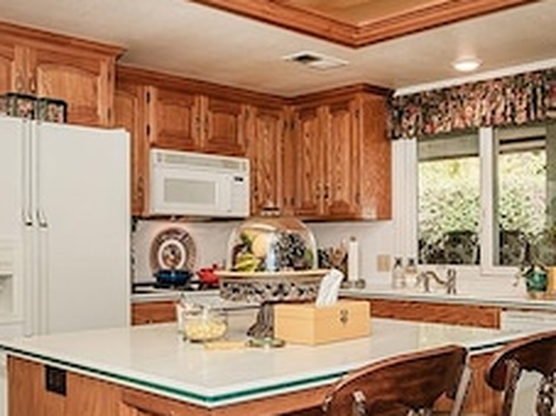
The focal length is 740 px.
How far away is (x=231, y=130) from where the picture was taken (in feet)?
17.2

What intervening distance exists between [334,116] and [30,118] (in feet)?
7.85

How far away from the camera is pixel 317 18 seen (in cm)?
379

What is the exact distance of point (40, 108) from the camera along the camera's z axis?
3638 millimetres

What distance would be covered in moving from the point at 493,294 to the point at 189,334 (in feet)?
9.38

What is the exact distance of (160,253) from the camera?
5.15 m

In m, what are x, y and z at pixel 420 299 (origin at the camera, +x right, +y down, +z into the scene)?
(0.83, 0.54, 4.28)

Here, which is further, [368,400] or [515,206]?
[515,206]

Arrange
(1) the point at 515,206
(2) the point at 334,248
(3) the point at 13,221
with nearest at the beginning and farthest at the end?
(3) the point at 13,221
(1) the point at 515,206
(2) the point at 334,248

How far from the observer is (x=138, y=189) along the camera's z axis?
15.2ft

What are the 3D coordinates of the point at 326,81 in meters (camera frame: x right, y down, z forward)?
(0.33, -0.84, 5.03)

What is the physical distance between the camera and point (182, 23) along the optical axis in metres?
3.64

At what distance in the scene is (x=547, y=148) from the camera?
179 inches

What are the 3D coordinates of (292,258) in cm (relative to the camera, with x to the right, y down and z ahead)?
(5, 17, 242)

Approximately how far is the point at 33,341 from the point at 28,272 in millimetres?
1191

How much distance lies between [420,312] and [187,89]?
83.1 inches

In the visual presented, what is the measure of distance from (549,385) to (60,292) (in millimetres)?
2329

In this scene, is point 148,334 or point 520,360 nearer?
point 520,360

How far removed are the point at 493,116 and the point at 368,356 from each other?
10.0 ft

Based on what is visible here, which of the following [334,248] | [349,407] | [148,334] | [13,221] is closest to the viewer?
[349,407]

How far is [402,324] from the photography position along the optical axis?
281cm

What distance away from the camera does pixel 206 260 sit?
543 cm
